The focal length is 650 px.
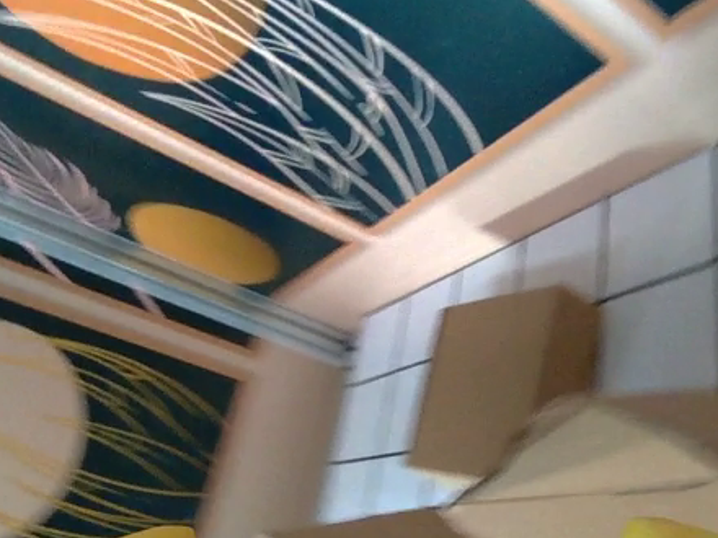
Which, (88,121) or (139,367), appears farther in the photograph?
(139,367)

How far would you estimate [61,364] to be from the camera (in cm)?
75.9

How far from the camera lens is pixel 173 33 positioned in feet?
1.604

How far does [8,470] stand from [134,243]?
0.292 metres

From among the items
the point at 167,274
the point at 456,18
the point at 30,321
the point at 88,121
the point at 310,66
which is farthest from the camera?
the point at 167,274

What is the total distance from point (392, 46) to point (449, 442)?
30.2cm

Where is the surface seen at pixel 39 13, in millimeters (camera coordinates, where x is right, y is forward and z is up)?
(-235, 500, 187)

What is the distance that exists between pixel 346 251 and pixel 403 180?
0.158 m

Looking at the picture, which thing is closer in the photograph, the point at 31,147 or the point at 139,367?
the point at 31,147

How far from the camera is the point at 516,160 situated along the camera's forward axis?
0.531 metres

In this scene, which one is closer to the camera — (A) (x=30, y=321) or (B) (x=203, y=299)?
(A) (x=30, y=321)

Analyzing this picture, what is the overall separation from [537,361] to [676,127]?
0.195 m

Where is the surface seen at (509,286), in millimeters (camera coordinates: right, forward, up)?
(145, 613, -17)

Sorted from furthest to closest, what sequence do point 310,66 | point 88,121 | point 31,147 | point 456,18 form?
point 31,147, point 88,121, point 310,66, point 456,18

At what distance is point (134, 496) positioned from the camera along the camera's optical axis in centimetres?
74.9

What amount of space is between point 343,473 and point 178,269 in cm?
33.1

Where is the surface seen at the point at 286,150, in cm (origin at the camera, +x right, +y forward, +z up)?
(-6.4, 58.7, 10.4)

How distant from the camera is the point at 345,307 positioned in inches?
33.67

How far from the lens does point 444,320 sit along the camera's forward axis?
590mm

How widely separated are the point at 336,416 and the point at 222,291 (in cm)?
22.2

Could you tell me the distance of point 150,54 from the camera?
515mm

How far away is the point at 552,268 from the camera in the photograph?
56.8 cm

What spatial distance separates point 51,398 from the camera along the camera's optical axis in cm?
74.2
